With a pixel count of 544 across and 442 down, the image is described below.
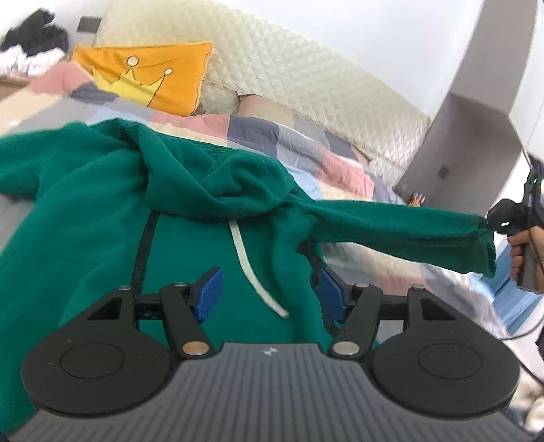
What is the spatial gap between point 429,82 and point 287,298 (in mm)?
1517

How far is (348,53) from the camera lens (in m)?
1.027

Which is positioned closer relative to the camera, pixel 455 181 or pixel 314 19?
pixel 314 19

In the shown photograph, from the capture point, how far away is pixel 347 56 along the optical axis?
1033mm

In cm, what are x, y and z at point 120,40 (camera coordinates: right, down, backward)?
(-66.7, -76.2, -77.0)

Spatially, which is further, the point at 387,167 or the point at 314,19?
the point at 387,167

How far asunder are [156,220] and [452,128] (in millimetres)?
1671

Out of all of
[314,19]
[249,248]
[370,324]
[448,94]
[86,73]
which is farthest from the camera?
[448,94]

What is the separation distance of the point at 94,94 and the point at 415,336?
2.950 ft

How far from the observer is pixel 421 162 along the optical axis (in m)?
1.333

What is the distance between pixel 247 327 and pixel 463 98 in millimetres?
1569

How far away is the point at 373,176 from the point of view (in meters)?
0.975

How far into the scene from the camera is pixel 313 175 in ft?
2.736

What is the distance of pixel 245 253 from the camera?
13.37 inches

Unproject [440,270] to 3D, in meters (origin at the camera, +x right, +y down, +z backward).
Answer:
(0.544, 0.183, -0.673)

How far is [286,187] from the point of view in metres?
0.405

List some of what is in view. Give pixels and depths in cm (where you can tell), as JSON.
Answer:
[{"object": "bed", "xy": [306, 143], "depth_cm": 83.5}, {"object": "green hoodie", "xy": [102, 218]}, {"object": "quilt", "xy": [272, 136], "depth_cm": 80.0}, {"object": "pillow", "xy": [150, 78], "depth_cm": 75.0}, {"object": "headboard", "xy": [272, 68], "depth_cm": 97.1}]

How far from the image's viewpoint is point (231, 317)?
0.248 m
